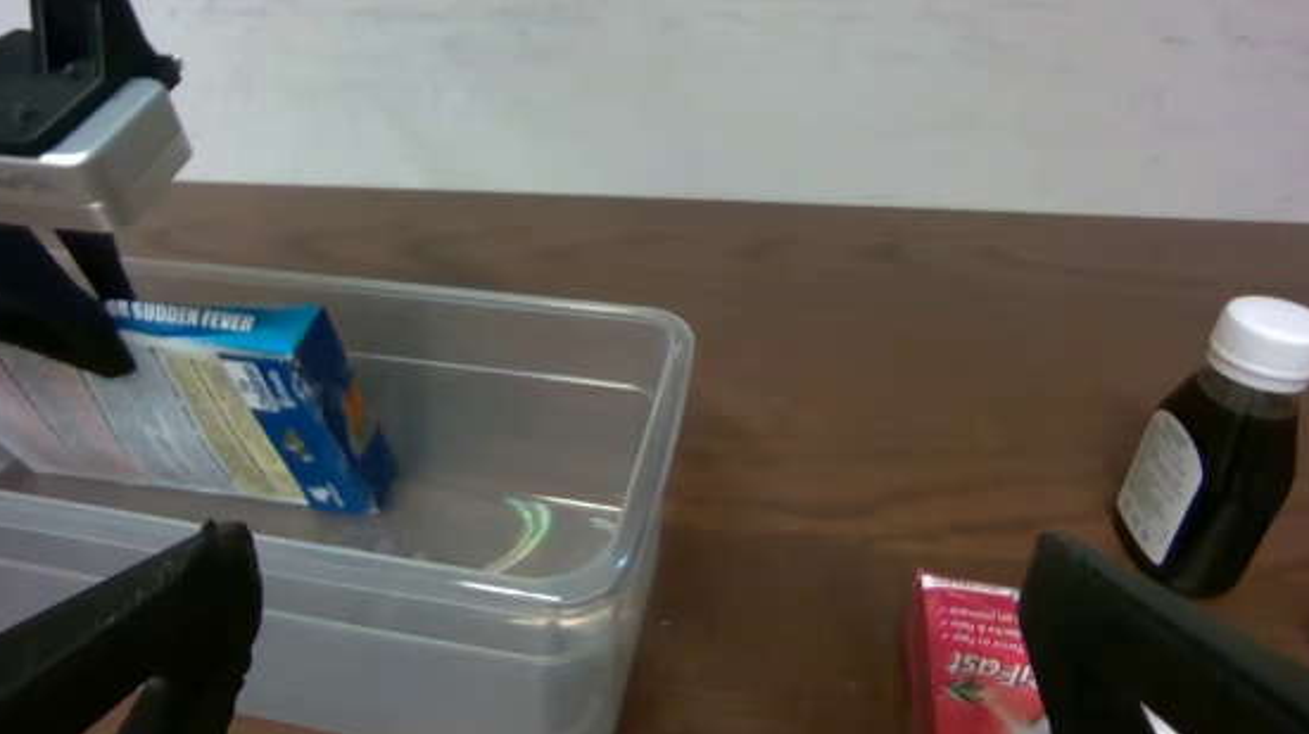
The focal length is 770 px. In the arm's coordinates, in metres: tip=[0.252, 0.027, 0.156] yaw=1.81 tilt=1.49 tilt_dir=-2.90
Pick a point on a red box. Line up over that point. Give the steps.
Red box: pixel (975, 701)
Where the gripper would land: below the image
Gap right in the image ≈ 0.090 m
Gap up in the image ≈ 0.072 m
Image right, in the arm's axes = (cos(yaw), sin(yaw)) = (cos(1.81), sin(1.81)) = (-0.237, 0.972)
Image up, in the arm's axes = (-sin(yaw), cos(yaw)) = (-0.972, -0.237)
Move = gap right × image right + gap up × image up = 0.090 × (-0.237, 0.972) + 0.072 × (-0.972, -0.237) = (-0.091, 0.070) m
Goal = tip + move = (0.252, 0.027) + (-0.091, 0.070) = (0.161, 0.097) m
Distance to move = √((-0.091)² + 0.070²) = 0.115 m
Lined up before moving (within 0.02 m)? 0.115 ≥ 0.02, so no
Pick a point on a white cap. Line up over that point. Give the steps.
White cap: pixel (1272, 336)
Where the gripper would land: below the image
Gap right in the image ≈ 0.199 m
Gap up in the image ≈ 0.144 m
Image right, in the arm's axes = (cos(yaw), sin(yaw)) = (cos(1.81), sin(1.81)) = (-0.237, 0.972)
Image up, in the arm's axes = (-sin(yaw), cos(yaw)) = (-0.972, -0.237)
Move = gap right × image right + gap up × image up = 0.199 × (-0.237, 0.972) + 0.144 × (-0.972, -0.237) = (-0.187, 0.159) m
Goal = tip + move = (0.252, 0.027) + (-0.187, 0.159) = (0.065, 0.186) m
Distance to move = √((-0.187)² + 0.159²) = 0.245 m
Lined up before moving (within 0.02 m)? 0.245 ≥ 0.02, so no
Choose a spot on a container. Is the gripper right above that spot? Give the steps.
Container: pixel (452, 621)
Where the gripper would land: below the image
Gap right in the image ≈ -0.051 m
Gap up in the image ≈ 0.062 m
Image right, in the arm's axes = (cos(yaw), sin(yaw)) = (cos(1.81), sin(1.81)) = (-0.237, 0.972)
Image up, in the arm's axes = (-sin(yaw), cos(yaw)) = (-0.972, -0.237)
Move = gap right × image right + gap up × image up = -0.051 × (-0.237, 0.972) + 0.062 × (-0.972, -0.237) = (-0.048, -0.064) m
Goal = tip + move = (0.252, 0.027) + (-0.048, -0.064) = (0.204, -0.037) m
Distance to move = √((-0.048)² + (-0.064)²) = 0.080 m
Lined up (within 0.02 m)? 0.080 ≥ 0.02, so no
